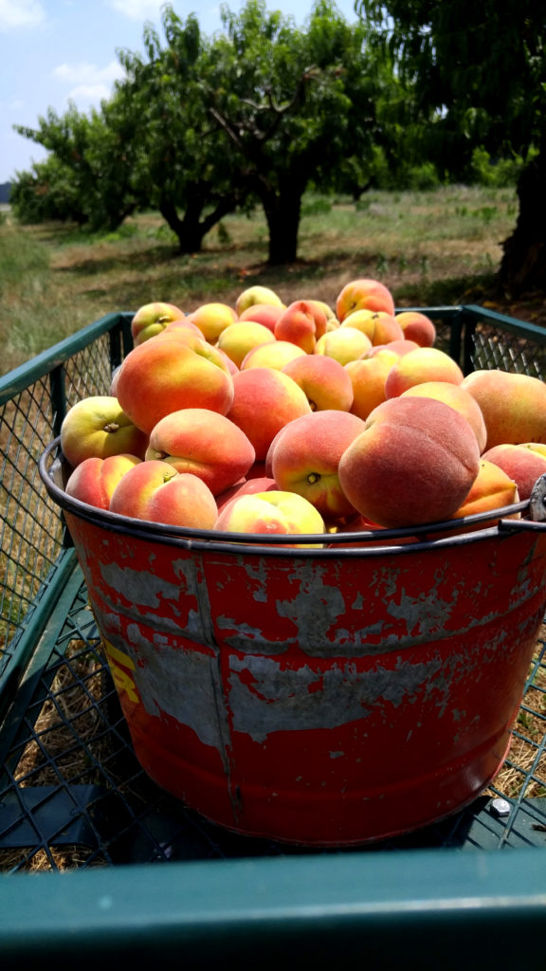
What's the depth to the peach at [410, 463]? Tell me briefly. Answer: Approximately 50.0 cm.
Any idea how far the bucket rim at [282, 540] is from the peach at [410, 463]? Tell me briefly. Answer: Straight line: 8.7 cm.
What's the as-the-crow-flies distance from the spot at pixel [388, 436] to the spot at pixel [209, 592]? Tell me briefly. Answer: Somewhere around 13.5 cm.
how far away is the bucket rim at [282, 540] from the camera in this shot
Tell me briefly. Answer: Somewhere near 47.3 cm.
